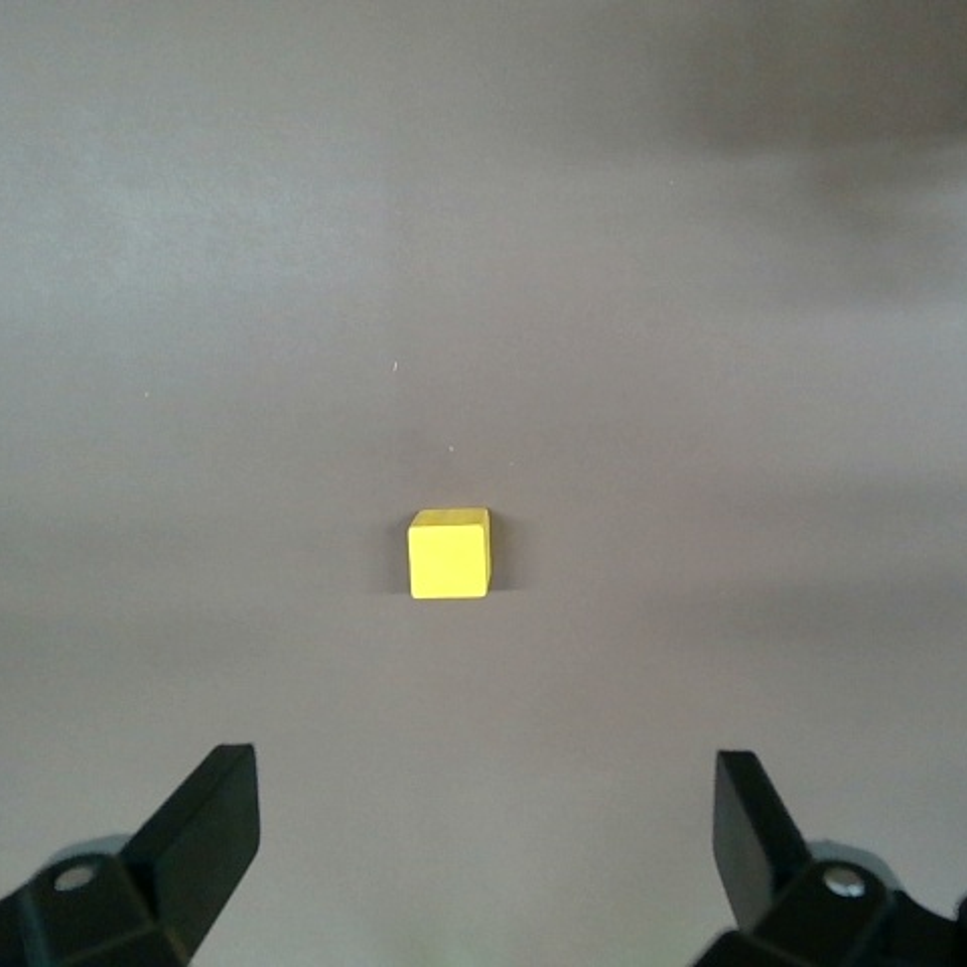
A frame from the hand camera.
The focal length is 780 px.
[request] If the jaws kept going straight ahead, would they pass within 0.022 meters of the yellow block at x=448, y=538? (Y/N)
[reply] N.
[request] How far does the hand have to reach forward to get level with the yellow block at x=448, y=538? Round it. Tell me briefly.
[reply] The gripper's remaining advance to be level with the yellow block at x=448, y=538 is 0.34 meters.
